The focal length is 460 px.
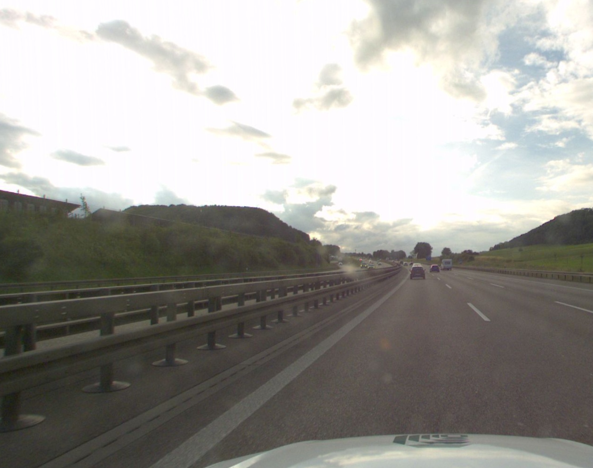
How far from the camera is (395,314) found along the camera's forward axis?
14439 mm

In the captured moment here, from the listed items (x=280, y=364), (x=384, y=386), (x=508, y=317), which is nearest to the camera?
(x=384, y=386)

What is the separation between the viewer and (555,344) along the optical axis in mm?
7703

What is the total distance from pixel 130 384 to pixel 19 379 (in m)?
2.03

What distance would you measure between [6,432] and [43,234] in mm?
41556

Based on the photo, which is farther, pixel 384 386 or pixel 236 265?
pixel 236 265

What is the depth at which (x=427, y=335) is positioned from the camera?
32.1ft

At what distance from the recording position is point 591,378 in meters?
5.17

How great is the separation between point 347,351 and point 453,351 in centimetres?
198

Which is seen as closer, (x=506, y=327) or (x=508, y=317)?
(x=506, y=327)

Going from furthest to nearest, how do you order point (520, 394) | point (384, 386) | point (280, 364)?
point (280, 364)
point (384, 386)
point (520, 394)

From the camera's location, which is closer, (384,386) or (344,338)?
(384,386)

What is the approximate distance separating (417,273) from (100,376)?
42.4 metres

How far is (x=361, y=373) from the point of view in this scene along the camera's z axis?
6.62 m

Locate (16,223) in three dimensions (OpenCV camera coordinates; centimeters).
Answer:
(-2016, -59, 4245)

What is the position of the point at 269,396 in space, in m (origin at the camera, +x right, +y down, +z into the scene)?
(-0.26, 1.95, 5.74)

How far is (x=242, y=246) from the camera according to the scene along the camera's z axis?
76768mm

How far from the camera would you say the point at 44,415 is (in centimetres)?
555

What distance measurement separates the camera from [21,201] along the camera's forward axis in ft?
159

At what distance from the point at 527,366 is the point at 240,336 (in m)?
6.05

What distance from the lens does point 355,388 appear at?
5739 mm

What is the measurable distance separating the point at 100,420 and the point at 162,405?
67 cm

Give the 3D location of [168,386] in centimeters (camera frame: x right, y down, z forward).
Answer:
(-155, 198, 657)
